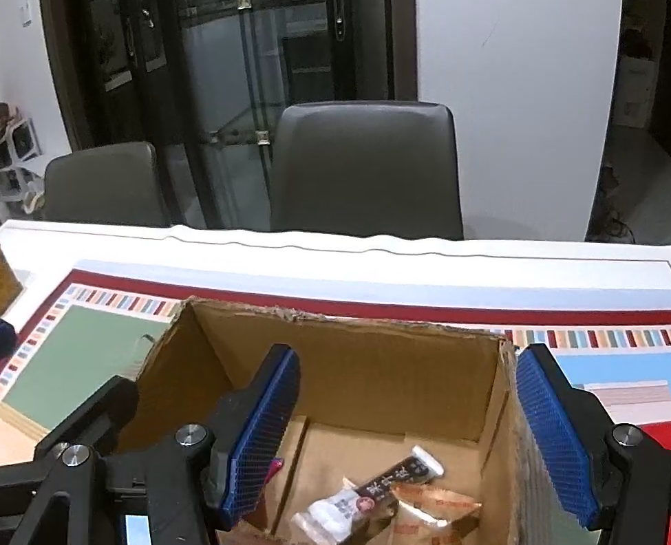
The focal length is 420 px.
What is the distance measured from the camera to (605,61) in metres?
0.92

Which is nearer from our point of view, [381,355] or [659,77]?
[381,355]

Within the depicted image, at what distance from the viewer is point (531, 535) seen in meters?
0.26

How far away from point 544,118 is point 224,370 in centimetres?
114.7

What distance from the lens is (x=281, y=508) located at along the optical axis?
12.26 inches

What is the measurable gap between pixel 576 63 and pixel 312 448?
117.5cm

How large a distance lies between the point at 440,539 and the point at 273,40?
1.43 m

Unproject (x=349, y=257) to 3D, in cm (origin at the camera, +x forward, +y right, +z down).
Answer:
(58.4, 2.0, -2.0)

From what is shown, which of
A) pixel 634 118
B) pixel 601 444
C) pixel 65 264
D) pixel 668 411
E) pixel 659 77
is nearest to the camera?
pixel 601 444

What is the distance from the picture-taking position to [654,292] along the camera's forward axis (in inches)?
17.11

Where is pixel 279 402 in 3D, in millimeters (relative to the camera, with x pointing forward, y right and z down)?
(105, -15, 33)

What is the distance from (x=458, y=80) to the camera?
42.94 inches

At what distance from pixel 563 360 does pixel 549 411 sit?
0.36 m

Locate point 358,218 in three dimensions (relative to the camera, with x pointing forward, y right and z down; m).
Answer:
(0.849, 0.045, -0.108)

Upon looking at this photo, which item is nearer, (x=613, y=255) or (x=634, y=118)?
(x=613, y=255)

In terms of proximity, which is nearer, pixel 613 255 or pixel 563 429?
pixel 563 429

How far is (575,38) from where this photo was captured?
2.966 feet

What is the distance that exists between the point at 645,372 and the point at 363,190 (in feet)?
2.01

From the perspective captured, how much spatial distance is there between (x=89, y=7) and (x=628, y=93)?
3561mm

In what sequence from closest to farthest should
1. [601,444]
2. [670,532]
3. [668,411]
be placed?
[601,444], [670,532], [668,411]

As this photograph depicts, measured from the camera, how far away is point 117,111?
5.988 ft

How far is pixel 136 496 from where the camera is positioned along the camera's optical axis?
0.07 metres

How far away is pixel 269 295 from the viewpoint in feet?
1.77
